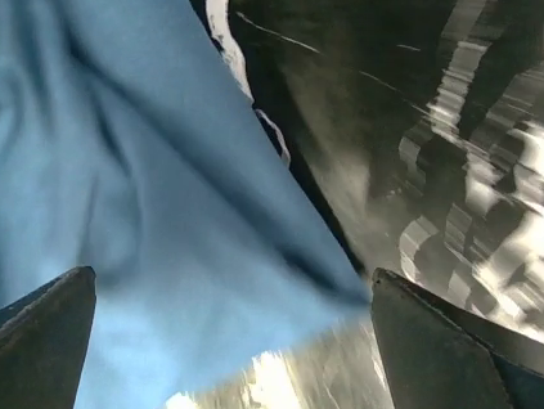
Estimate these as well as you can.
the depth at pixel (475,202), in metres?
~0.165 metres
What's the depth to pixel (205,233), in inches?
~6.8 inches
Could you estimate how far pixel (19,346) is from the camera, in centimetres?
~9.4 centimetres
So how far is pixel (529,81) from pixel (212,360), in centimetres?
~14.1 centimetres
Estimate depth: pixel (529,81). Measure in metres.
~0.144 metres
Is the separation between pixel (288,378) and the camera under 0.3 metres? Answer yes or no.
yes
